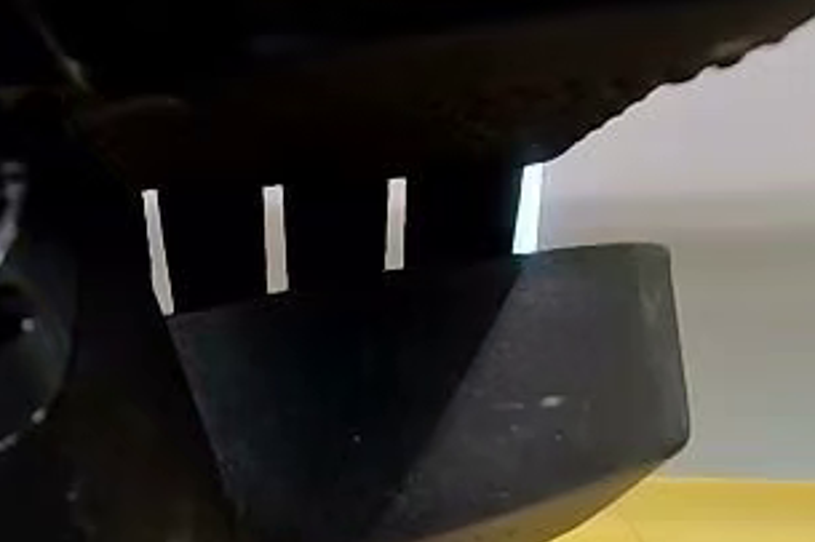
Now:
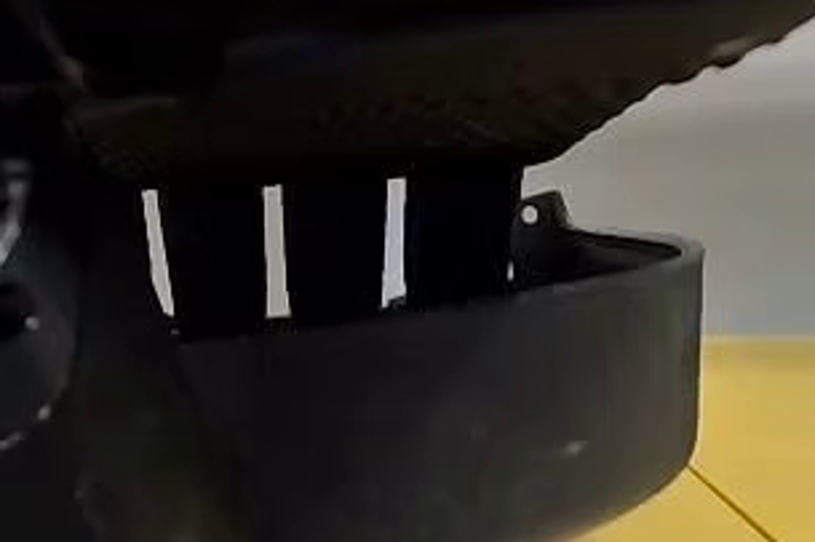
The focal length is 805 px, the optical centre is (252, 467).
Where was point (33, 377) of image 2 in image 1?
on the gripper
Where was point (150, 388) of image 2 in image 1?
on the gripper
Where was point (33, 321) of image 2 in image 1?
on the gripper
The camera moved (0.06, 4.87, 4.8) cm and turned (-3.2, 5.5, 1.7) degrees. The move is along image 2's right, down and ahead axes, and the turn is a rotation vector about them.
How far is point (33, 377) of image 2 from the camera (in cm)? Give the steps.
Match in image 1: it moves with the camera, so can't triangulate
Depth by eye ≈ 5.5 cm
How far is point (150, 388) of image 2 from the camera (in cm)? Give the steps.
Match in image 1: it moves with the camera, so can't triangulate
Depth by eye ≈ 6.3 cm
